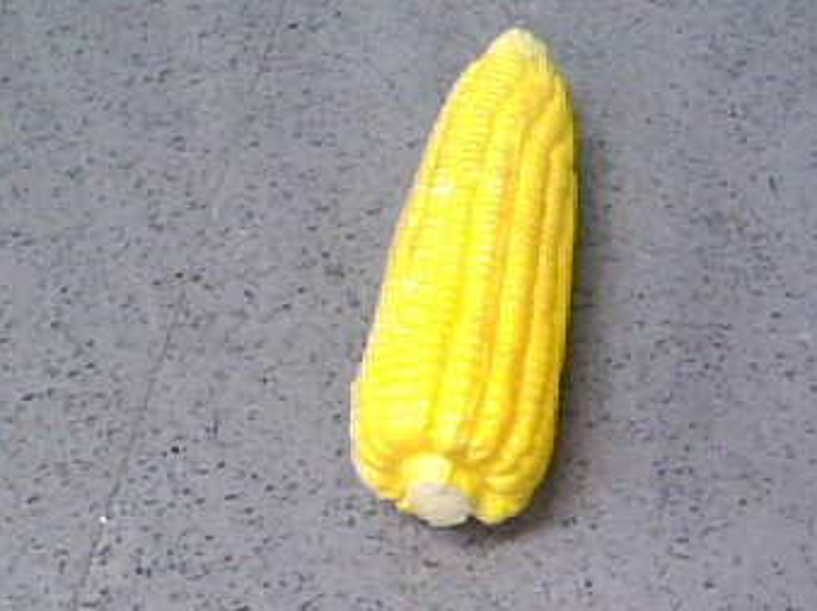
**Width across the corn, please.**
Approximately 0.049 m.

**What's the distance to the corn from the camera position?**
Approximately 0.282 m.

